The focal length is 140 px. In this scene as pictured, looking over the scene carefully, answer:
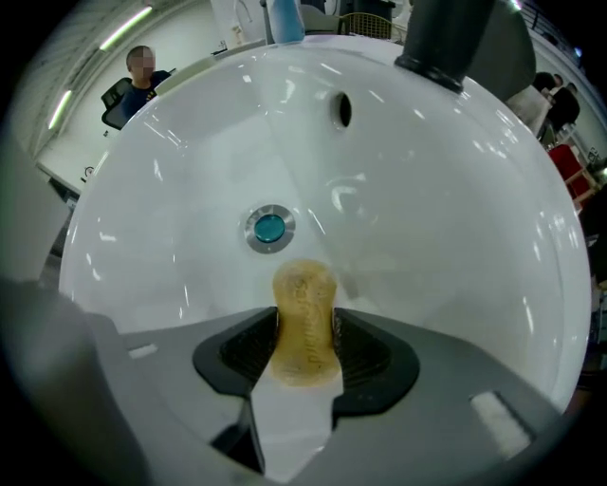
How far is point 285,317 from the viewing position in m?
0.09

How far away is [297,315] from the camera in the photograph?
3.57 inches

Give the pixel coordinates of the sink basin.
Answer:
(447, 248)

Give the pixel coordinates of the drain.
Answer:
[269,228]

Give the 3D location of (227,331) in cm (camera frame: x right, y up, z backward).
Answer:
(-4.1, -4.8, -6.0)

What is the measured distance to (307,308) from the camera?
0.301 ft

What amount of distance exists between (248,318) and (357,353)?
0.224 feet

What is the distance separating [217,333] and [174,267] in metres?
0.23

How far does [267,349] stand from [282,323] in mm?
21

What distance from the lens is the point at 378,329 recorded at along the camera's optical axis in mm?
62

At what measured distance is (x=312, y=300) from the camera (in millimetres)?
94

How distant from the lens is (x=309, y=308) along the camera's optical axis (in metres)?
0.09

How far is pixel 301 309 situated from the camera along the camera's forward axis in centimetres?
9.2

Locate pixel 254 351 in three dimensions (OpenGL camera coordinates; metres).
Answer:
(-0.032, -0.069, -0.070)

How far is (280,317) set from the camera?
0.10 metres
